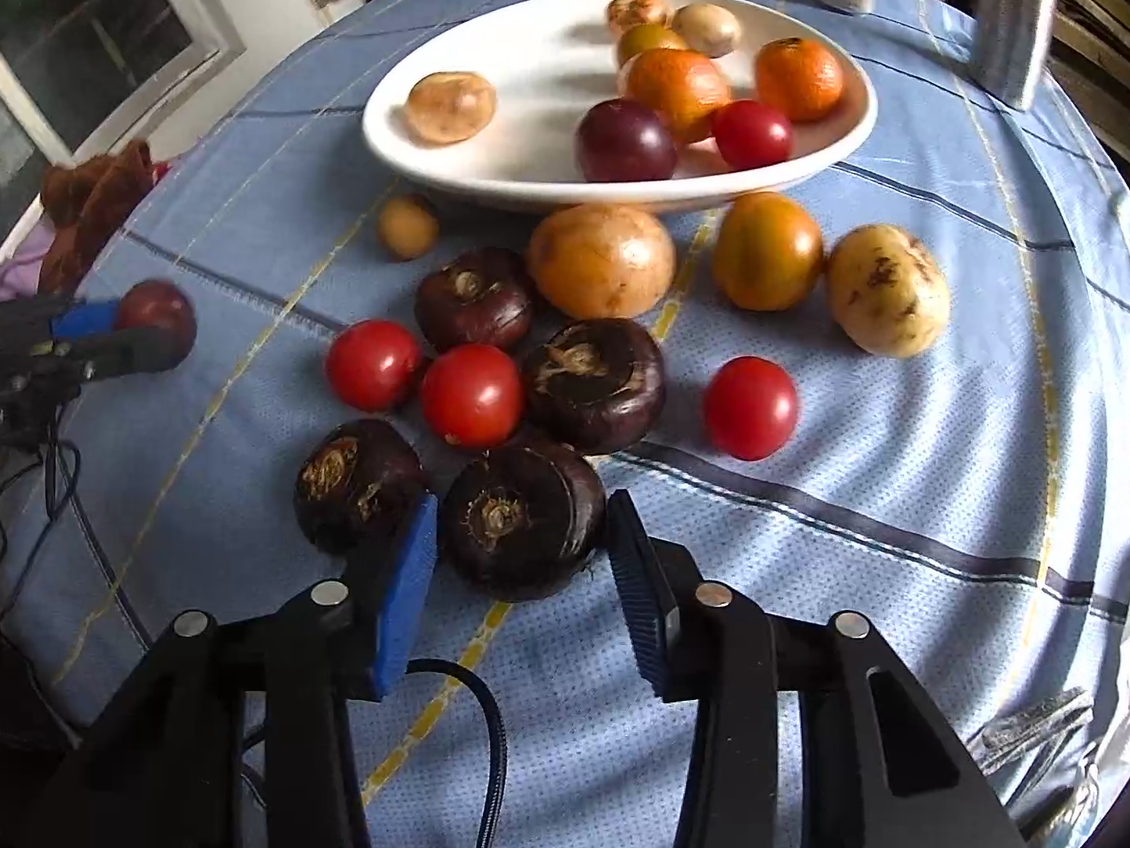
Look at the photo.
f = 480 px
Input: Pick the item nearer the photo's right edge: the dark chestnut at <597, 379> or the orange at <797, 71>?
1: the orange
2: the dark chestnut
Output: 1
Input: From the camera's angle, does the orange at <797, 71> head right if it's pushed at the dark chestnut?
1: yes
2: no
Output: 2
